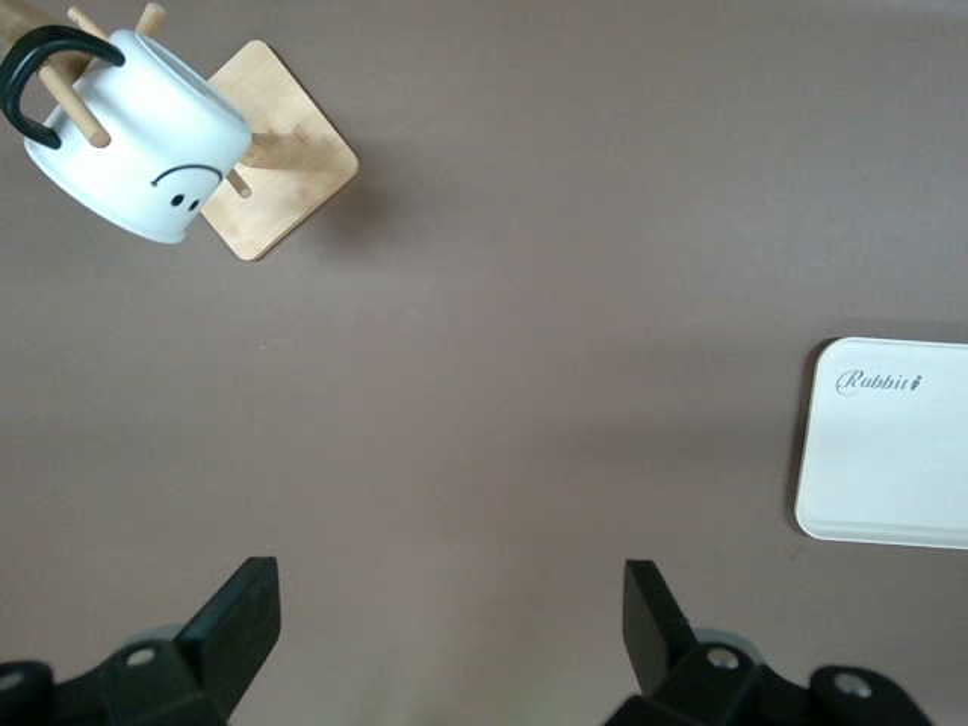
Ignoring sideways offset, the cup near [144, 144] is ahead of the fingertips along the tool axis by 6.8 inches.
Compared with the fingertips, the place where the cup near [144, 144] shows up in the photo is higher.
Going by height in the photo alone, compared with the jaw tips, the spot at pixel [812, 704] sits lower.
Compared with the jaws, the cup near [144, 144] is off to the left.
